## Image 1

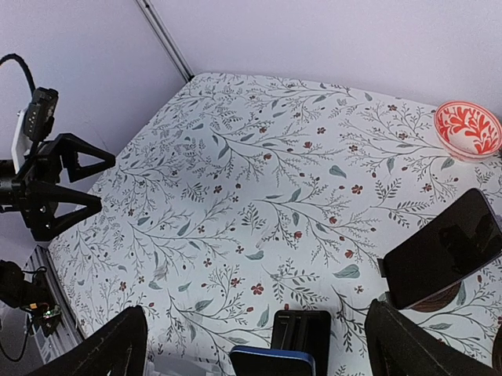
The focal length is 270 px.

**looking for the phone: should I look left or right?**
right

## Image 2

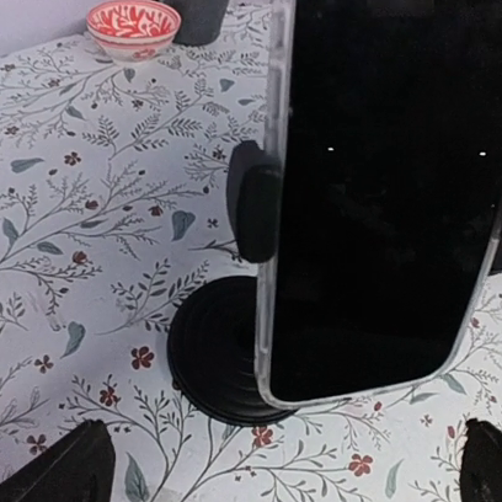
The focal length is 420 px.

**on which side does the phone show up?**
right

